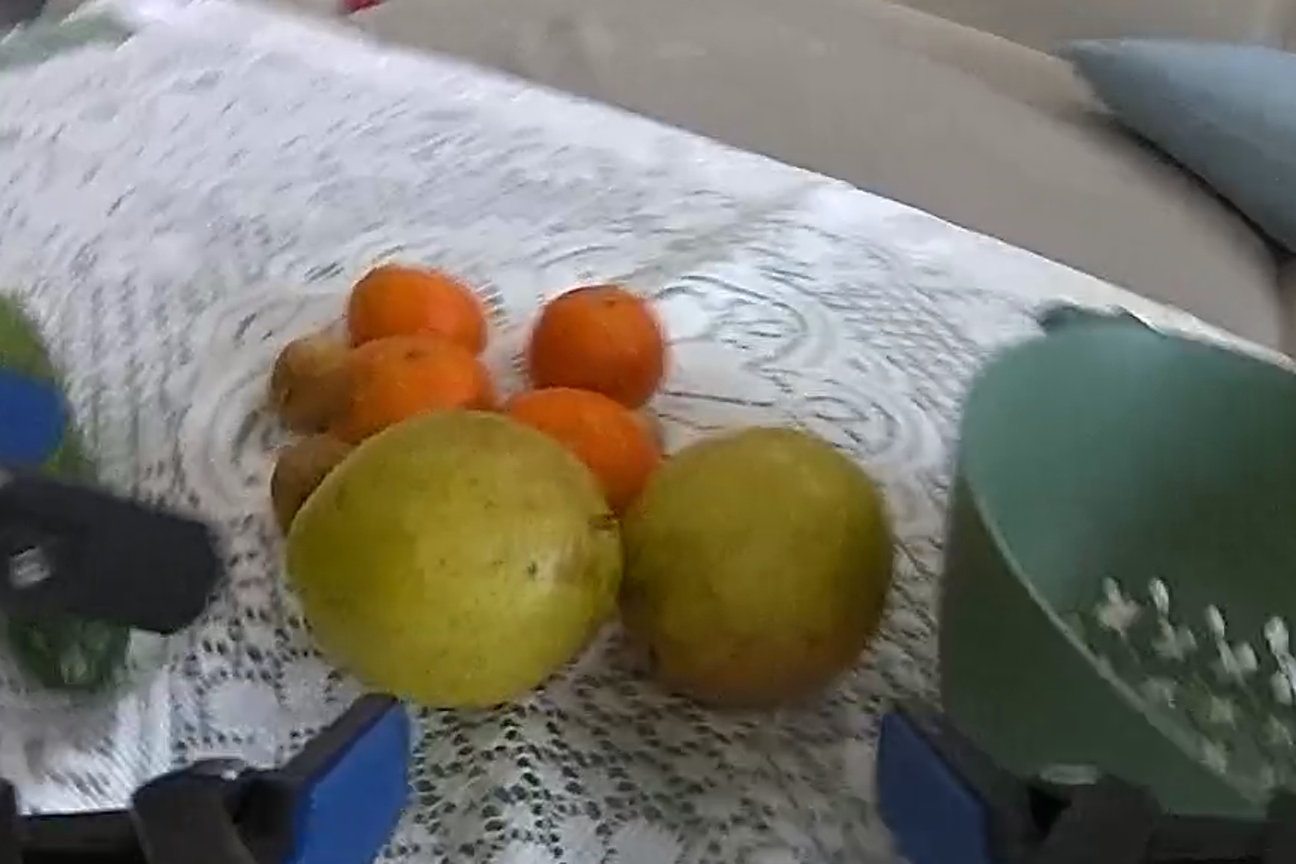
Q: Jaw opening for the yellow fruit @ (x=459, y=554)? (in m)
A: Probably around 0.067m.
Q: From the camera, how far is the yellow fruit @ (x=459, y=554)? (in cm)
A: That's 22.8cm.
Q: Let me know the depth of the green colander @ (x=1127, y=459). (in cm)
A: Looks like 30.5cm.
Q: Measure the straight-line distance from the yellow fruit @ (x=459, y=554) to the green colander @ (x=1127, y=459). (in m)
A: It comes to 0.194m.
